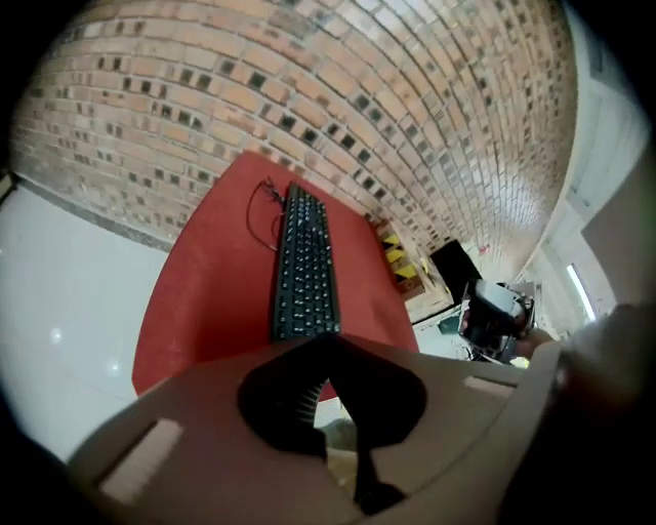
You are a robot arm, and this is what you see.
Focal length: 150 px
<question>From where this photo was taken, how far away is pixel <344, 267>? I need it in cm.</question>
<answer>39 cm</answer>
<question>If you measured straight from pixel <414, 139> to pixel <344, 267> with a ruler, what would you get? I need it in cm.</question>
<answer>52 cm</answer>
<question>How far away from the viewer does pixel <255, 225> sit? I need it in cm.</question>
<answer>27 cm</answer>
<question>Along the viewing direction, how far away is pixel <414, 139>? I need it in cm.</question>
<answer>43 cm</answer>
